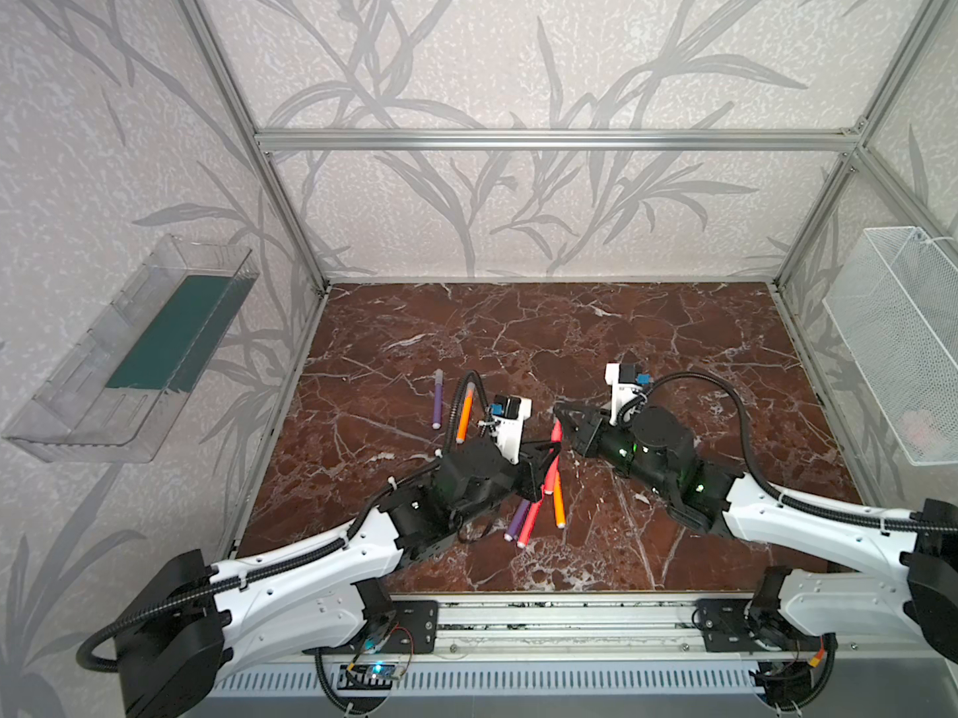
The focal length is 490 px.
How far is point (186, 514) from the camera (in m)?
0.807
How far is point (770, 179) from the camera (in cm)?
107.2
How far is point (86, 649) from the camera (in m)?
0.405
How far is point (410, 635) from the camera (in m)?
0.740
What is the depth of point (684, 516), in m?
0.597
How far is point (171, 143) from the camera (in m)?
0.774
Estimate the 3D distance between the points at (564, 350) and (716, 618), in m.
0.569
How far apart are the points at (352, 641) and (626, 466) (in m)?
0.425
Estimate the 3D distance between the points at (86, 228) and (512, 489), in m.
0.650
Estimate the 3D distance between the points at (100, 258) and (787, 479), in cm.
114.7
